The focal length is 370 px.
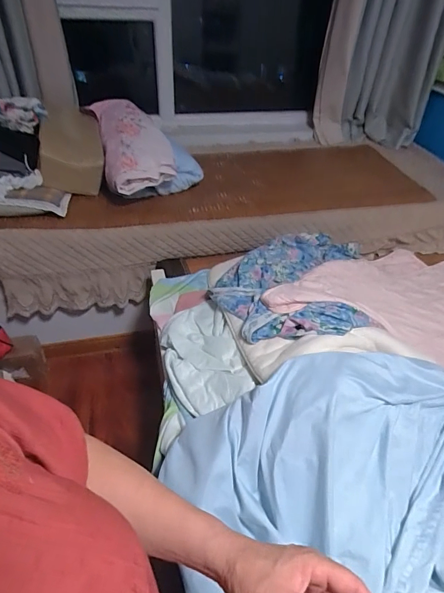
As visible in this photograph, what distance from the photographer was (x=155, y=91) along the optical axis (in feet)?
5.870

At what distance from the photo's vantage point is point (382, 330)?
0.970 meters

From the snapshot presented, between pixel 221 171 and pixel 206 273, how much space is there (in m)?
0.554

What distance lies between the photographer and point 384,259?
1.592m

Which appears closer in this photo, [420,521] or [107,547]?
[107,547]

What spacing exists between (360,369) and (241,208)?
0.807 m

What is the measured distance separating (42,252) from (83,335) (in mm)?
482

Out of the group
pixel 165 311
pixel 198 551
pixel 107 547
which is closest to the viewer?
pixel 107 547

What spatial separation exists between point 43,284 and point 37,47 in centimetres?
92.0

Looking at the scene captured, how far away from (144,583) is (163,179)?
4.017ft

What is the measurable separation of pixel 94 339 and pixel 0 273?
19.53 inches

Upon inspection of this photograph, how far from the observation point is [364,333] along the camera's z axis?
0.918 meters

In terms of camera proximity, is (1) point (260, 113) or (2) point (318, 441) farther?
(1) point (260, 113)

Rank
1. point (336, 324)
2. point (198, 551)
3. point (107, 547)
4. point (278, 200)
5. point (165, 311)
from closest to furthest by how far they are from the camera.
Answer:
1. point (107, 547)
2. point (198, 551)
3. point (336, 324)
4. point (165, 311)
5. point (278, 200)

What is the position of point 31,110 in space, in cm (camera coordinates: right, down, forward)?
(-69.6, -68.0, 135.7)

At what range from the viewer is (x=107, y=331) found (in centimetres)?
163.2

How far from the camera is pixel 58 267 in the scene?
51.59 inches

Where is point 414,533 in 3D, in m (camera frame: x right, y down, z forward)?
(0.370, 0.456, 0.712)

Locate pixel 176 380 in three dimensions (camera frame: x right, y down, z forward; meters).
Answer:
(-0.117, 0.220, 0.965)

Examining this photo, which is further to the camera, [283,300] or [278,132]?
[278,132]

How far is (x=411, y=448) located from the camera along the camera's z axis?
0.795m

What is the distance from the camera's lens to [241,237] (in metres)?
1.394

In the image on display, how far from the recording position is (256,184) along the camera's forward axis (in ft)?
4.986
